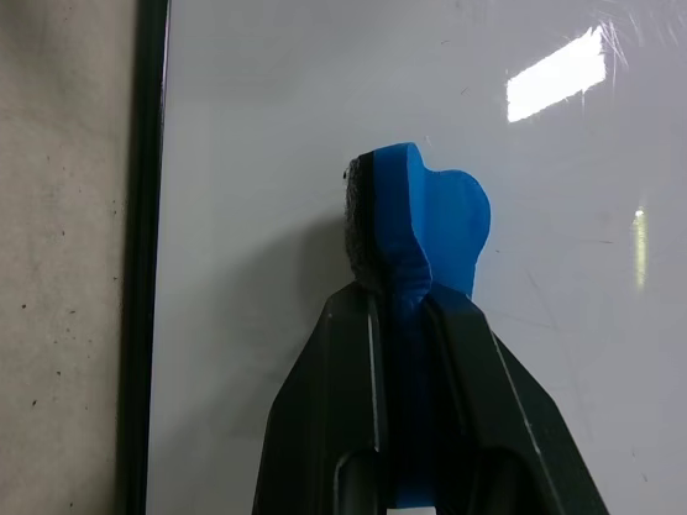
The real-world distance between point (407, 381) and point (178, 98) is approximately 8.1 cm.
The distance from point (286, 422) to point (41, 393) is 5.7 cm.
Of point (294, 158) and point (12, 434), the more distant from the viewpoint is point (294, 158).
